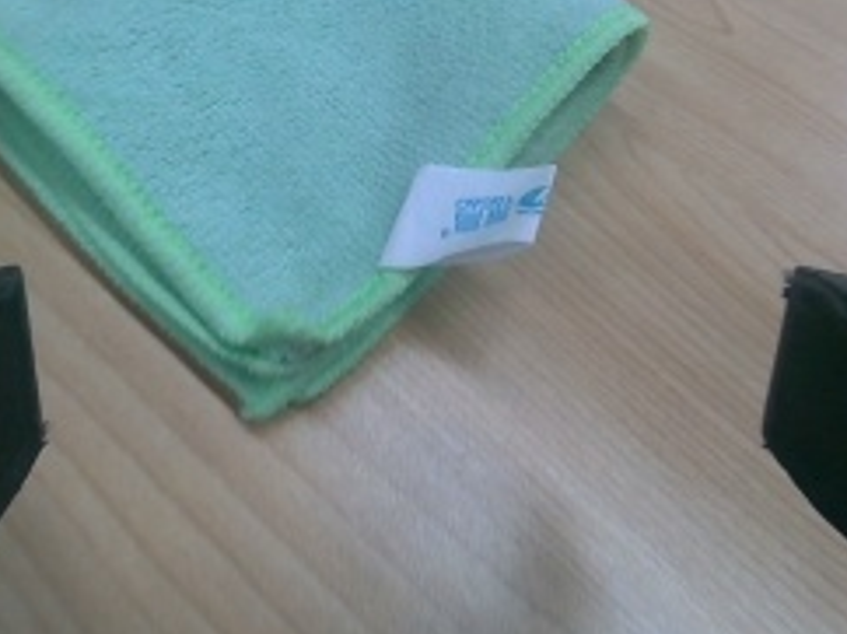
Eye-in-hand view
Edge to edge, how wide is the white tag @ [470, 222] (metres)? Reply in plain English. The white tag @ [470, 222] measures 0.017 m across.
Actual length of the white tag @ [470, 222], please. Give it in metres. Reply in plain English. The longest side of the white tag @ [470, 222] is approximately 0.026 m.
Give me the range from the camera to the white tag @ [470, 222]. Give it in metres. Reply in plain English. The z-distance from the camera to the white tag @ [470, 222] is 0.141 m.
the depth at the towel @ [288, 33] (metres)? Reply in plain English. The distance between the camera and the towel @ [288, 33] comes out to 0.169 m.
